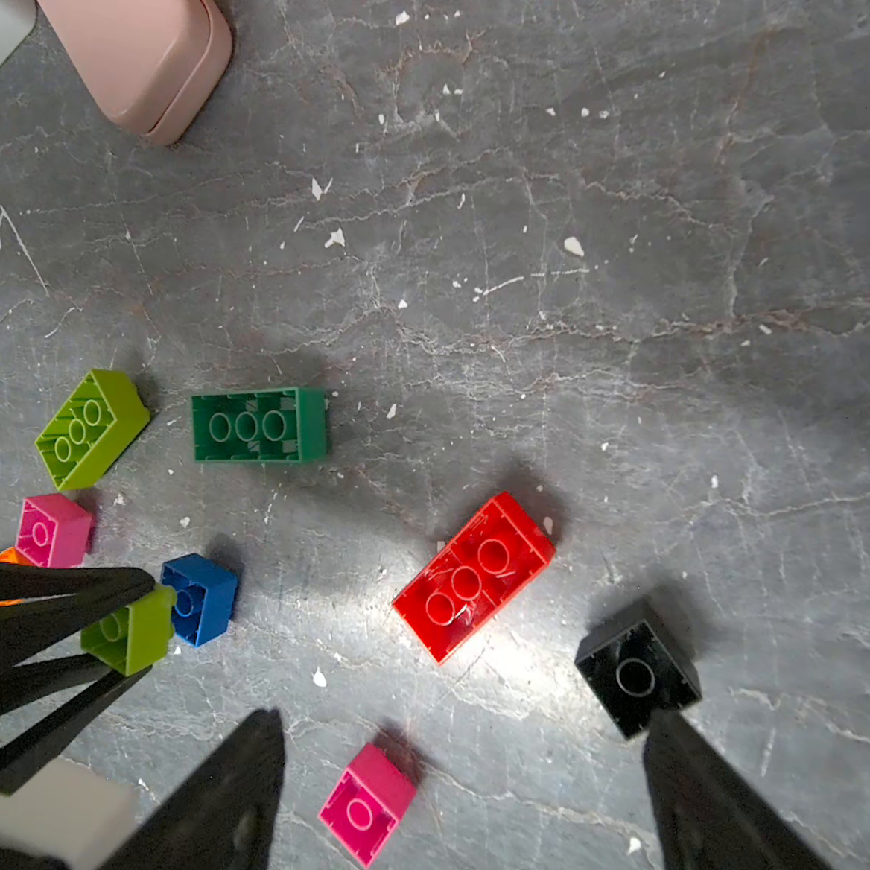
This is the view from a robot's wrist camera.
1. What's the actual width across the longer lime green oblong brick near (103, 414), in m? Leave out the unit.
0.041
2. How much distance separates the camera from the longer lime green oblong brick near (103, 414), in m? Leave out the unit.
0.274
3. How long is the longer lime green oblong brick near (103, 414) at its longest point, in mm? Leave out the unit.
71
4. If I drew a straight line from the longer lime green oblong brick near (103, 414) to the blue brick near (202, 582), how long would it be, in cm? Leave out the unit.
10.5
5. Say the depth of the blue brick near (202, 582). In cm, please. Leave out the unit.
25.4
